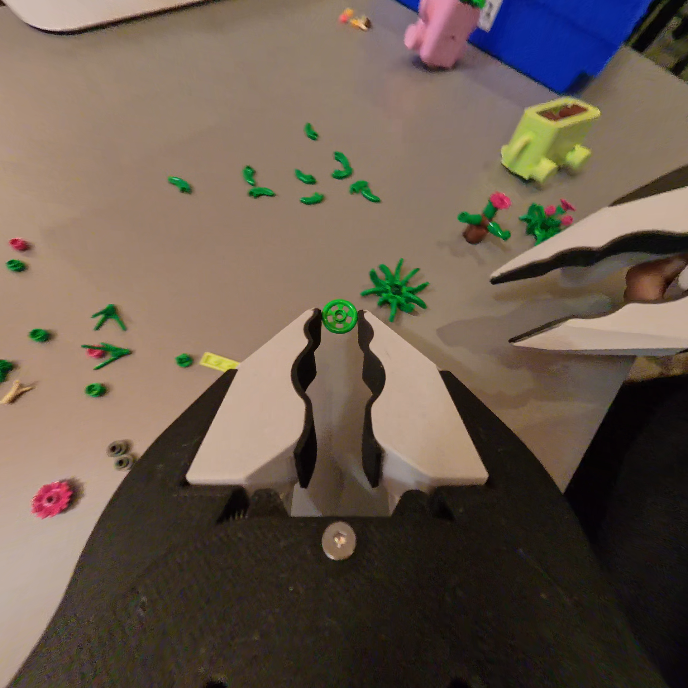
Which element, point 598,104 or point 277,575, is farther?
point 598,104

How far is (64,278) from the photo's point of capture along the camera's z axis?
174mm

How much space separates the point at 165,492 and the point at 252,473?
18mm

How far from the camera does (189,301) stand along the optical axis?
181 mm

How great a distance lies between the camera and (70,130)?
0.704 ft

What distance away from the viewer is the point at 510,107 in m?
0.312

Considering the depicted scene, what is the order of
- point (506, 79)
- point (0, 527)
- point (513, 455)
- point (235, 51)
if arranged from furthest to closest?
point (506, 79)
point (235, 51)
point (0, 527)
point (513, 455)

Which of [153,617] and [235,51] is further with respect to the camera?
[235,51]

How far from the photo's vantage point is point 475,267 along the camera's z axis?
0.225 m

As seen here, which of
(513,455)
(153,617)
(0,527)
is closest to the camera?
(153,617)

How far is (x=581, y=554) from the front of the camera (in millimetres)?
52

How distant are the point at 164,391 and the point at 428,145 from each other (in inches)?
11.72

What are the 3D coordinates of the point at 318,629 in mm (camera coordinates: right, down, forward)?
(-4, 40, 41)

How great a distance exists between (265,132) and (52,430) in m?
0.257

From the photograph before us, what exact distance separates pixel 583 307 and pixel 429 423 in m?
0.226

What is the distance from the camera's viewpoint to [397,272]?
0.665 ft

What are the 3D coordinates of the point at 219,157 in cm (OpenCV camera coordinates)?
(-9.8, -14.7, 22.7)

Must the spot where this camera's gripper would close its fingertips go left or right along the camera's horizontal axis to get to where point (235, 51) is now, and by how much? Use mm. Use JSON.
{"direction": "left", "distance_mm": 104}

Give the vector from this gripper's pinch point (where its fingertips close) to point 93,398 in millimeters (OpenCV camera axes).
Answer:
(-133, 44, 1)

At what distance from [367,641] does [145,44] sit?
42.4 cm

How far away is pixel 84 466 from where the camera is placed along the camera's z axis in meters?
0.142

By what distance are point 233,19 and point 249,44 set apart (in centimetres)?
4.4

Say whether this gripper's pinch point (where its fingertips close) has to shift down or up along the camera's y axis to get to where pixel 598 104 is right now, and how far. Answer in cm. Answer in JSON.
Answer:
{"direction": "up", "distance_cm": 26.7}

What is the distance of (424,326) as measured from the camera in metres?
0.199

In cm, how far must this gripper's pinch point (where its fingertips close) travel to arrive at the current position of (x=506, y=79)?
38.8

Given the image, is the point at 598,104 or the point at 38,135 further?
the point at 598,104

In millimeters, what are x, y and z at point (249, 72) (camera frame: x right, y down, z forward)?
(-88, -254, 270)
